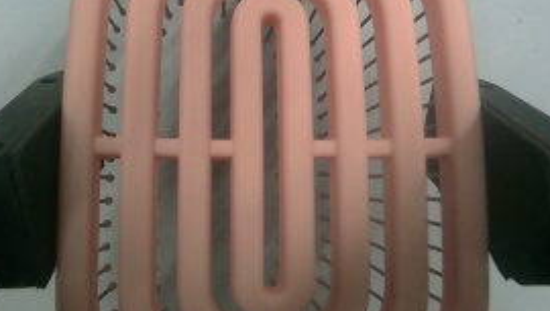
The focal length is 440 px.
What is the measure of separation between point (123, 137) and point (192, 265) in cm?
2.4

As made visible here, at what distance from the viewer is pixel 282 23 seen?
78mm

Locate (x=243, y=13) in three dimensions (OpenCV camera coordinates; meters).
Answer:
(-0.006, -0.025, 0.077)

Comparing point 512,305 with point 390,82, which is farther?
point 512,305

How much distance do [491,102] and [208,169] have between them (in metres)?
0.052

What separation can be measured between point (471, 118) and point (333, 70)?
0.025 m

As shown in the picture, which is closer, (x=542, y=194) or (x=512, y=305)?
(x=542, y=194)

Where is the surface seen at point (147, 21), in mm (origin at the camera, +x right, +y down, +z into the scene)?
(-22, -23, 73)

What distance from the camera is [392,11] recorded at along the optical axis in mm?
77

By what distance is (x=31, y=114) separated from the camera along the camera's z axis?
0.230 feet

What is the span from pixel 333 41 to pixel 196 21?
0.024 m

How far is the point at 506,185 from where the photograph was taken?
0.077 m

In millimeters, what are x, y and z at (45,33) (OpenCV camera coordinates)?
(-67, -35, 121)

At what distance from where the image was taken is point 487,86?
0.090 m

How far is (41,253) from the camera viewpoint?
0.068 m

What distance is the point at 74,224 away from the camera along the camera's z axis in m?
0.071

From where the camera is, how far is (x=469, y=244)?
0.250 ft

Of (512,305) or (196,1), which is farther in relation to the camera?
(512,305)

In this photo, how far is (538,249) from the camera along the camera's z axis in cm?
7.1

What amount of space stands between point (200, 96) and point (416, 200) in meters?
0.040

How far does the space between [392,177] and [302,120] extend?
0.018 meters
